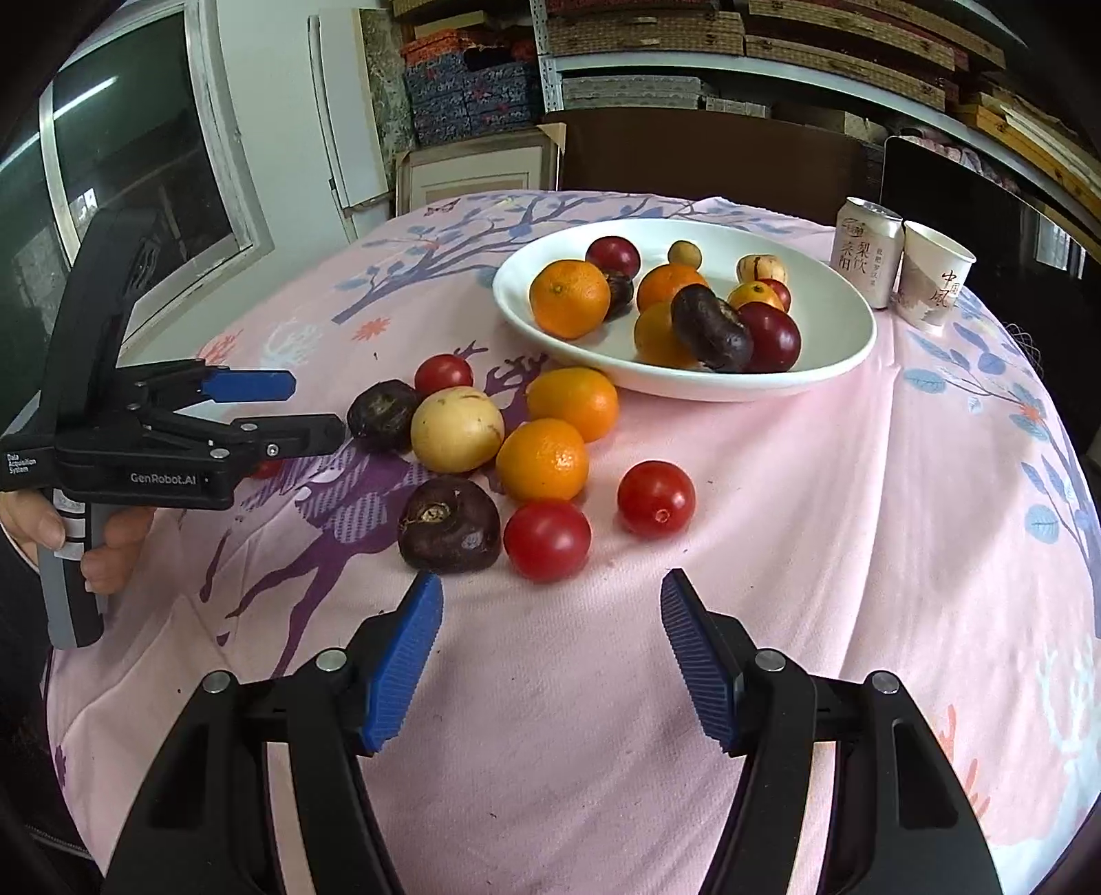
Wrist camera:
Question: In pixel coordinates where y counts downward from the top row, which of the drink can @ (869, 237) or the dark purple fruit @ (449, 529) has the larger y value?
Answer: the dark purple fruit

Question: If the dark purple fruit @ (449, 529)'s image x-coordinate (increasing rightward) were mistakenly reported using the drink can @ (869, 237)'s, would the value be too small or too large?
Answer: too large

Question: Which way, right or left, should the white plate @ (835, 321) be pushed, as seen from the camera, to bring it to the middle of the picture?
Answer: left

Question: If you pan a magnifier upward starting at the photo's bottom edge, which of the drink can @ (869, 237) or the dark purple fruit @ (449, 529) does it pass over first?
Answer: the dark purple fruit

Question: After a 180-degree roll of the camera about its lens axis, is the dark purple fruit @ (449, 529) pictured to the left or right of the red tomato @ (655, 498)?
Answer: right

